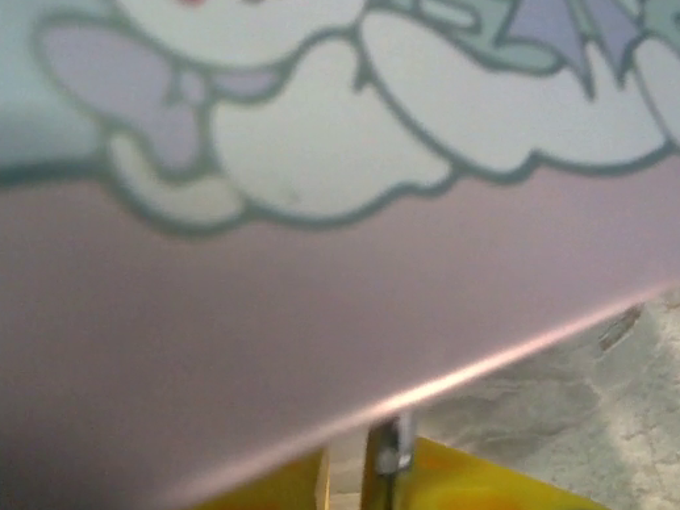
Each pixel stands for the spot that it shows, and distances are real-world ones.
Query: how far between the spot at pixel (443, 464) and the spot at pixel (675, 492)
Use a full sentence.
Result: The spot at pixel (675, 492) lies at a distance from the spot at pixel (443, 464) of about 10.5 cm.
Query: Please report the distance between the lens and the spot at pixel (409, 496). Use a full sentence.
Result: The spot at pixel (409, 496) has a depth from the camera of 6.6 cm.
Query: Report the depth value at the spot at pixel (443, 464). Use a full sentence.
Result: Measured from the camera, the spot at pixel (443, 464) is 7.5 cm away.
